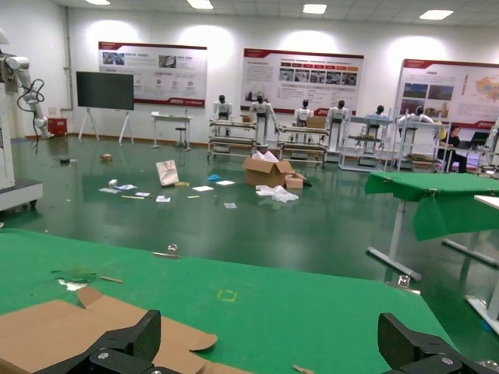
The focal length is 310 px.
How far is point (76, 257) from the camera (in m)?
0.77
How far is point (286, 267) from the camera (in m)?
2.41
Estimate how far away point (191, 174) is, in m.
5.09
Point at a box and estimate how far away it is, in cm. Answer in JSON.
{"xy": [262, 173], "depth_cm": 454.1}
